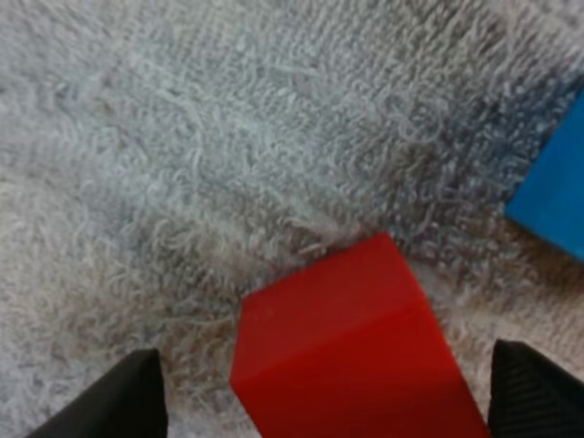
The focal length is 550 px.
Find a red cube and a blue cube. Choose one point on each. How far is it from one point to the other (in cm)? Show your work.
Red cube: pixel (343, 355), depth ≈ 10.1 cm
Blue cube: pixel (546, 204), depth ≈ 12.0 cm
Offset in the image plane ≈ 5.3 cm
Depth offset = 12.0 − 10.1 = 1.9 cm
Straight-line distance = √(offset in the image plane² + depth offset²) = √(5.3² + 1.9²) = 5.6 cm
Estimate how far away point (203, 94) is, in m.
0.122
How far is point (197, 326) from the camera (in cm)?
14.0
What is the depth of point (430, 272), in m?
0.138
